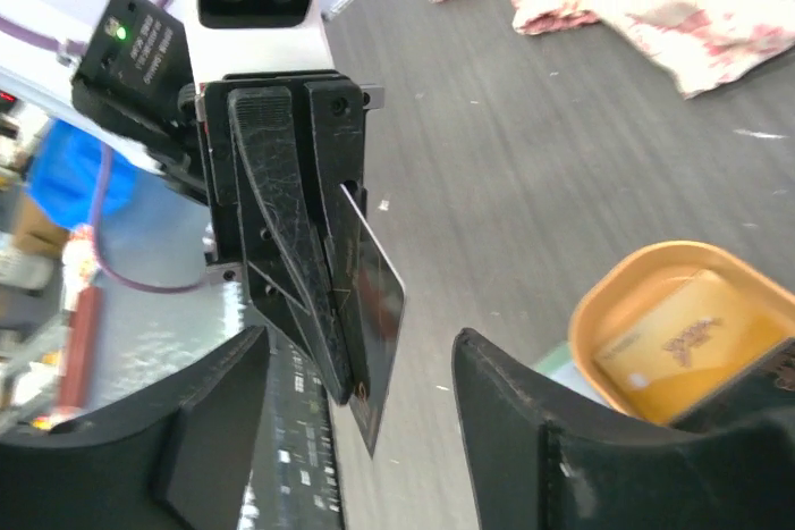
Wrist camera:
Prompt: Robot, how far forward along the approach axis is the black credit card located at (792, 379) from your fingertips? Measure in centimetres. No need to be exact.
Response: 4

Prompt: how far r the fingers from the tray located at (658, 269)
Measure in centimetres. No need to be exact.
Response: 23

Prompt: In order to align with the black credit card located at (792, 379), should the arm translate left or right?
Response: right

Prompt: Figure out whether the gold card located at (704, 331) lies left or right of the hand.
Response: right

